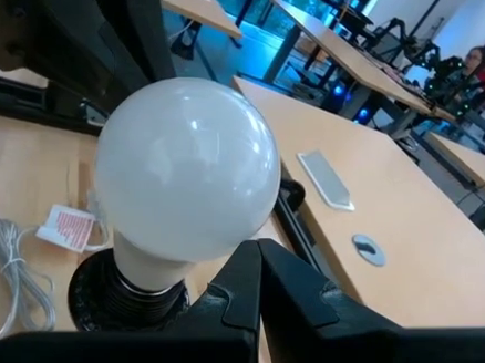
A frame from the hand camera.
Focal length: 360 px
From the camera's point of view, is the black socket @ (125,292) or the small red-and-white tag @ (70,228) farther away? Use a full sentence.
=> For the small red-and-white tag @ (70,228) versus the black socket @ (125,292), the deeper object is the small red-and-white tag.
